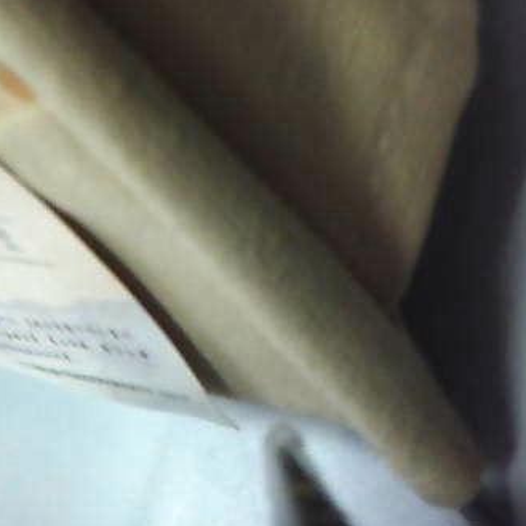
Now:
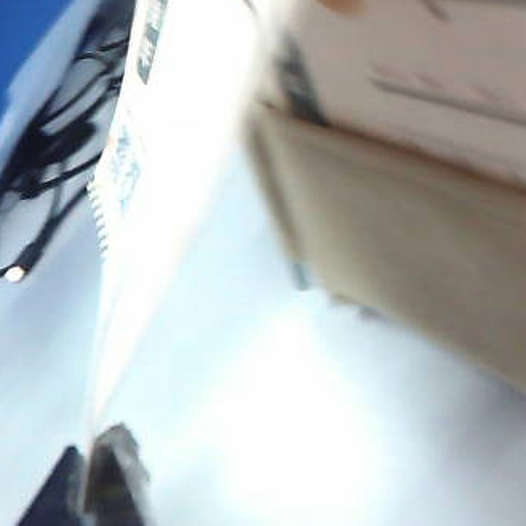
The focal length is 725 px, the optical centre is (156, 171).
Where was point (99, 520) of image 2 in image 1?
on the gripper
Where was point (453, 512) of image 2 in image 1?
[2, 416]
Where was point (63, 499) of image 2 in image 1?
on the gripper
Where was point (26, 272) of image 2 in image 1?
out of view
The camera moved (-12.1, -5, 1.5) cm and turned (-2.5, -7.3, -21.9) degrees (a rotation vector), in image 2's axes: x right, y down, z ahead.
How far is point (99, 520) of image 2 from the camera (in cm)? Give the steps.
Same point in image 1: it moves with the camera, so can't triangulate
Depth by eye ≈ 8.2 cm
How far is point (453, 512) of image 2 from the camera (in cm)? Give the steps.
Same point in image 1: (2, 416)
Lens distortion: small
Without the rotation = (2, 416) rotated by (2.5, 7.3, 21.9) degrees = (25, 321)
Shift in x = 25 − 453 = -428 px
Pixels from centre = 25 − 156 = -131 px
Depth = (focal length × move right − pixels from centre × move ahead) ÷ shift = (725 × (-12.1) − (-131) × 1.5) ÷ (-428) = (-8772.5 − (-196.5)) ÷ (-428) = -8576 ÷ (-428) = 20.0 cm
